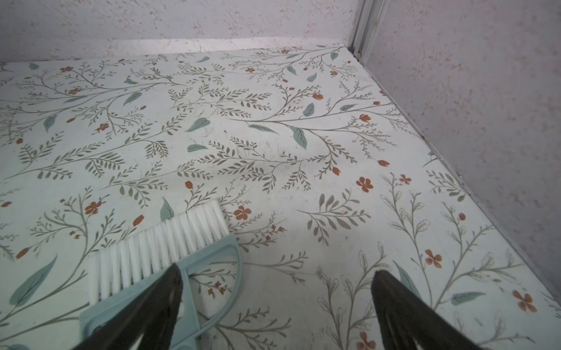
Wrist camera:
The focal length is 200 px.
<question>Fingertips: closer than 9 centimetres to the brush?</question>
<answer>no</answer>
